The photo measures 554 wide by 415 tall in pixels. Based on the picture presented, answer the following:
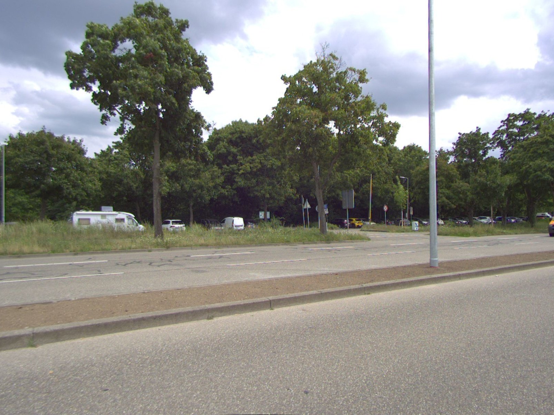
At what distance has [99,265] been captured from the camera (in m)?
9.38

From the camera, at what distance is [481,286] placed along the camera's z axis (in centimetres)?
693

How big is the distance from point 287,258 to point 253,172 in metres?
35.7

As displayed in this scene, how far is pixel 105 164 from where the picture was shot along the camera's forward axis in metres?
38.8

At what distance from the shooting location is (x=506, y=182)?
40913 millimetres

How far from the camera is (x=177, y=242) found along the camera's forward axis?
16.8m

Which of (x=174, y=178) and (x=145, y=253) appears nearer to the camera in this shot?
(x=145, y=253)

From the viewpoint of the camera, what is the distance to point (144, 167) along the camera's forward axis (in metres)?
40.0

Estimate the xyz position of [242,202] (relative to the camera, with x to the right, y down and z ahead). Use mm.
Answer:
(-4878, -687, 47300)

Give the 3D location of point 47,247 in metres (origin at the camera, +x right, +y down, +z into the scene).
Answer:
(-9.55, 1.60, 13.78)

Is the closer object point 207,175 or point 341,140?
point 341,140

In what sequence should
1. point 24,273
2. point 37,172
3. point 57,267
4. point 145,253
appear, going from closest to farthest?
point 24,273 < point 57,267 < point 145,253 < point 37,172

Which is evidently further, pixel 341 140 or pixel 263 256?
pixel 341 140

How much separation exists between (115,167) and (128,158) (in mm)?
1634

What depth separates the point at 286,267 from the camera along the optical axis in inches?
351

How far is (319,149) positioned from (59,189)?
28.6 metres

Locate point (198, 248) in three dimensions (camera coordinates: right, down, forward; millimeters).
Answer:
(-3616, 1803, 15545)

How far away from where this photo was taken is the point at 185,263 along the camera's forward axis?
9869mm

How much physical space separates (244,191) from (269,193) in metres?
5.31

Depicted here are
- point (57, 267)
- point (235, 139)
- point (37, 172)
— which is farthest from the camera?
point (235, 139)

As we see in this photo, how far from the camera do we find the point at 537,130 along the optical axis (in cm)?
4110

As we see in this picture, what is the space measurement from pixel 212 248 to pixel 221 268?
6.77 metres

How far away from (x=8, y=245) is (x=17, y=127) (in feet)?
65.0
